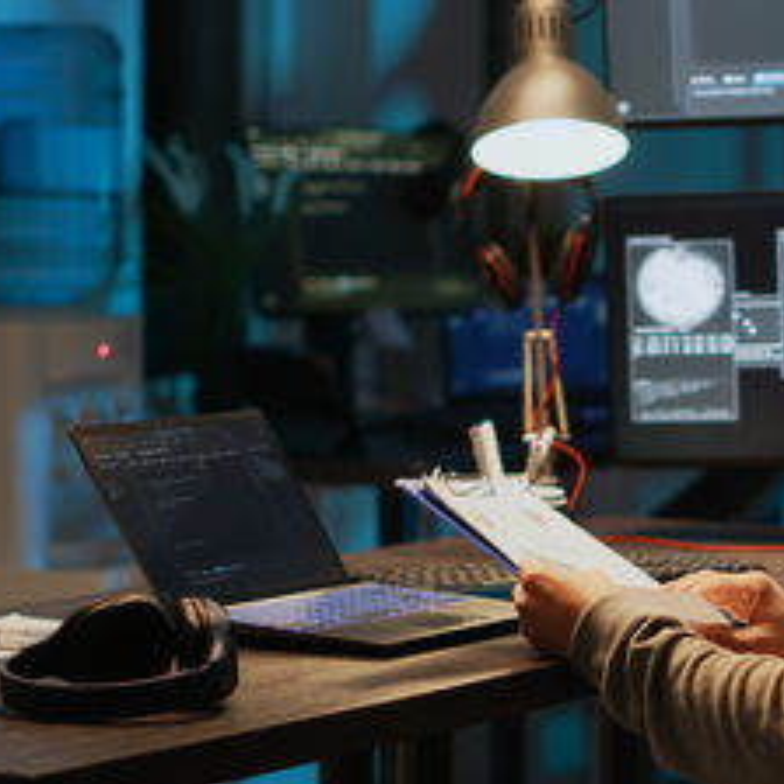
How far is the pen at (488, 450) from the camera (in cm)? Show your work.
Edge pixels: (480, 421), (492, 480)
Physical size across the view ≈ 6.4 cm
Apparent size = √((492 - 480)² + (480 - 421)²) = 60 px
Focal length ≈ 2140 px
Distance from the camera = focal length · physical size / apparent size = 2140 · 6.4 / 60 = 228.3 cm
